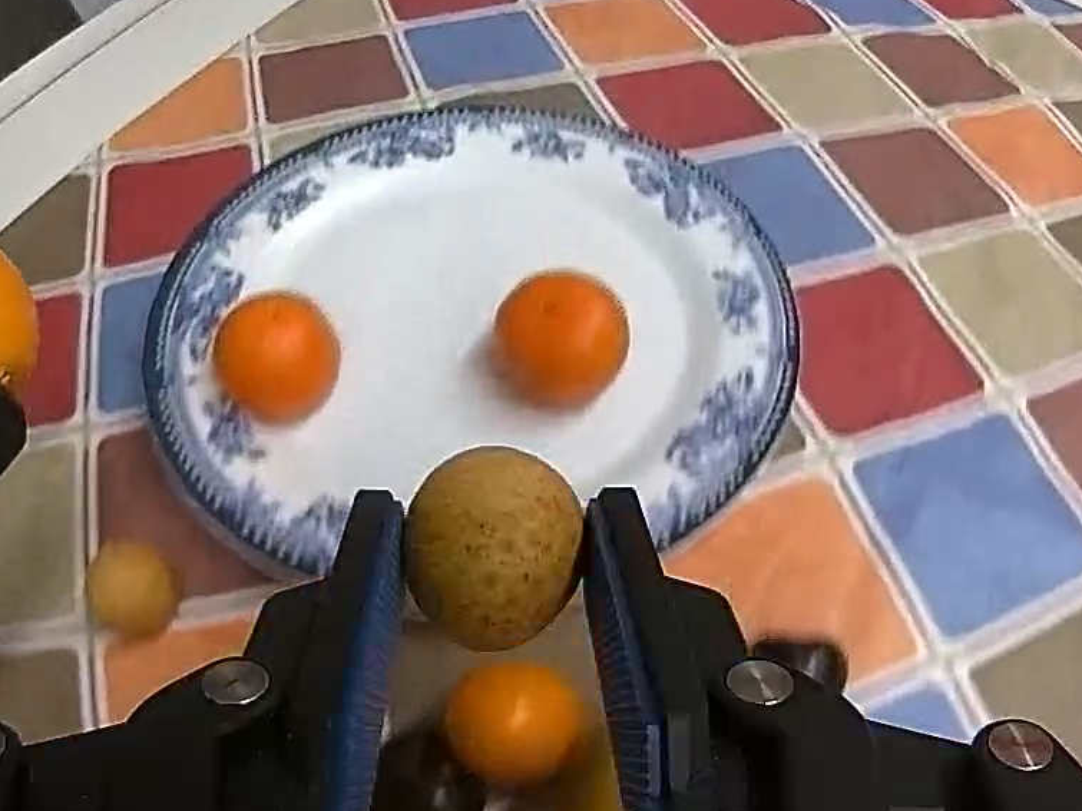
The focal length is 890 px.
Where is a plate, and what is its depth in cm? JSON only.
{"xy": [412, 219], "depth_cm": 33.5}
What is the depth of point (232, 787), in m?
0.068
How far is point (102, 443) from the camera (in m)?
0.270
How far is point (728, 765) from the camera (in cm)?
7.2
